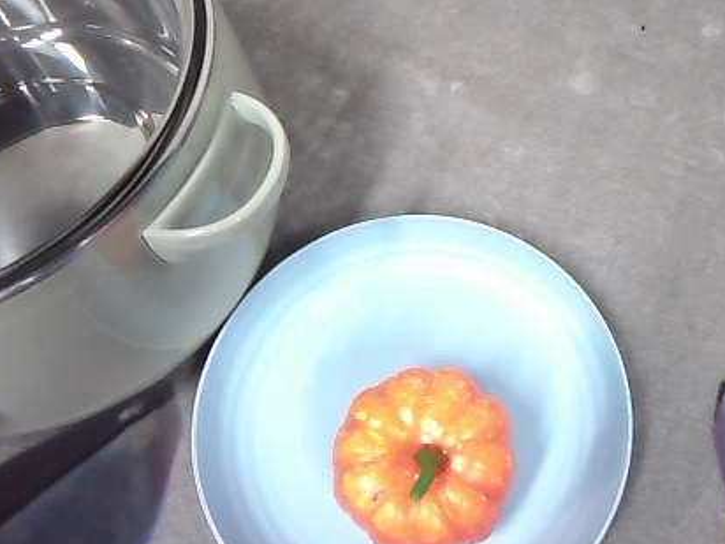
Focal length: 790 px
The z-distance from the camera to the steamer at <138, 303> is 330 mm.
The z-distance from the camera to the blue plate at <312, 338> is 405 mm.
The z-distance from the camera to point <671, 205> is 415 mm.
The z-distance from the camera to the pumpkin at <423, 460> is 320 mm.
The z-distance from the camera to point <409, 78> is 471 mm.
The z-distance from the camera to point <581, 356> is 377 mm.
